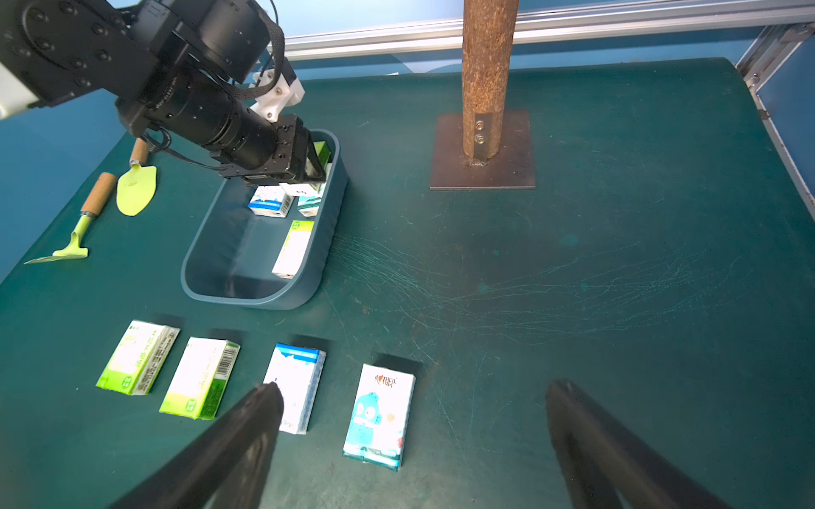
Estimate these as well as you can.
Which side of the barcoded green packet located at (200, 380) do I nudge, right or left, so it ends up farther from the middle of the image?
Right

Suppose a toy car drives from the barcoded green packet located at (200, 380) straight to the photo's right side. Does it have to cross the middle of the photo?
Yes

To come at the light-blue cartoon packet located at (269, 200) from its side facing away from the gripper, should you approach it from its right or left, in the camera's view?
Left

